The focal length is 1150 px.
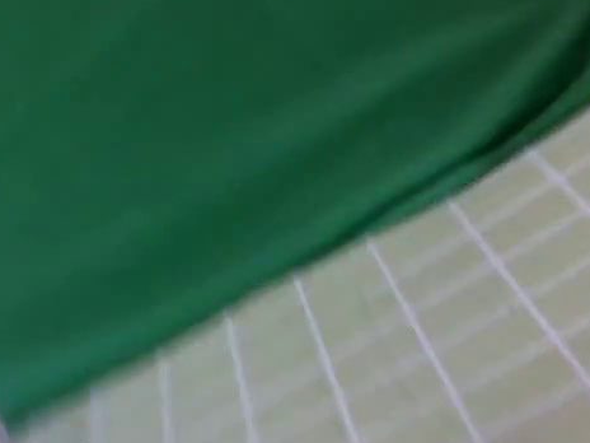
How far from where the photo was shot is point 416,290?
23.68 inches

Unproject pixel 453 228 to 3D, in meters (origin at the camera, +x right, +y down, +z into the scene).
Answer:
(0.083, 0.004, 0.633)

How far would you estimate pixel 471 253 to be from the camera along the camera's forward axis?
60.5cm

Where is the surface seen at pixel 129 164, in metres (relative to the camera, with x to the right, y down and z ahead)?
(-0.092, -0.032, 0.636)

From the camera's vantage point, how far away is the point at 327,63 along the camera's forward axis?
64.9 centimetres

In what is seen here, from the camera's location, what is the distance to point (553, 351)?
50.9 centimetres

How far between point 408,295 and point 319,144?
0.115m

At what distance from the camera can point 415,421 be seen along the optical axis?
0.517 meters

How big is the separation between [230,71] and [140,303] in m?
0.150

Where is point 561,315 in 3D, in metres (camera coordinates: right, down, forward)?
(0.115, 0.041, 0.526)

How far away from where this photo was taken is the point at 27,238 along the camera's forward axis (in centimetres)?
64.1

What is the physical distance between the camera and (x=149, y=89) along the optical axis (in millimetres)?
619

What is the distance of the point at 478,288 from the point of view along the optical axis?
0.576 m

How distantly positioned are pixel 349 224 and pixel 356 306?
76 millimetres

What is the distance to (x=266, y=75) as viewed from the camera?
0.634 meters

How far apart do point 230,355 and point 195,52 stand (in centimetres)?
16.9

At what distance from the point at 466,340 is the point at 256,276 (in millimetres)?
172

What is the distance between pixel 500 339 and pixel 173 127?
8.40 inches
